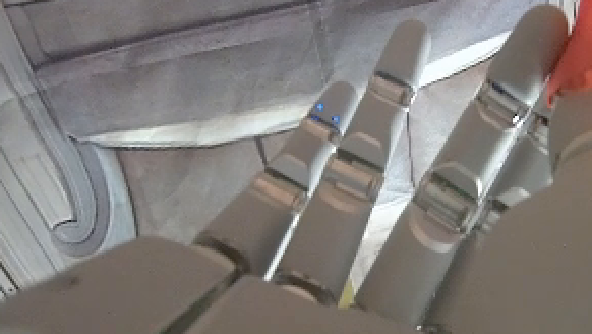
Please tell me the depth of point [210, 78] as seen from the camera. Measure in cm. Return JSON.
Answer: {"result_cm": 54.4}
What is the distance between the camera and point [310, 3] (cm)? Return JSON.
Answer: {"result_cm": 52.5}
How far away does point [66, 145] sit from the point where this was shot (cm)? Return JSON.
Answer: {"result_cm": 56.0}
